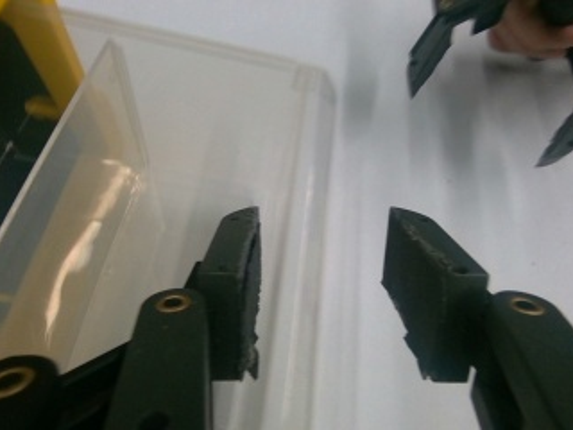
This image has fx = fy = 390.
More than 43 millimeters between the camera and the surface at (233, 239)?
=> yes
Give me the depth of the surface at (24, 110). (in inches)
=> approximately 6.6 inches
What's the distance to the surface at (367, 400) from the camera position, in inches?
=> approximately 7.2 inches
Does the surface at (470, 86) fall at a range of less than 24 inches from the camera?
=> yes
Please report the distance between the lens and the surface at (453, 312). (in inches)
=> approximately 2.9 inches
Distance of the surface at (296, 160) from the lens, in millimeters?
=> approximately 243 millimeters
